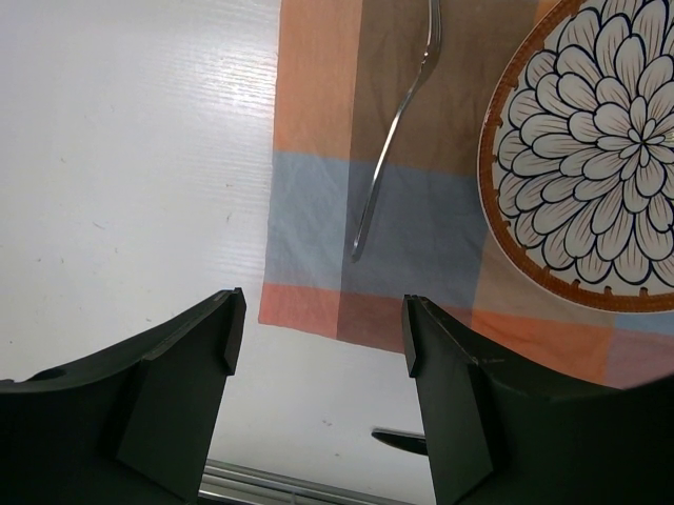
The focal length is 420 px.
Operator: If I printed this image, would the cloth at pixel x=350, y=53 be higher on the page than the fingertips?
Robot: yes
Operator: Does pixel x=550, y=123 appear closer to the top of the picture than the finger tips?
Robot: yes
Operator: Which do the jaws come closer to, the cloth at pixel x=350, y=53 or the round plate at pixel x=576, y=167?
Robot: the cloth
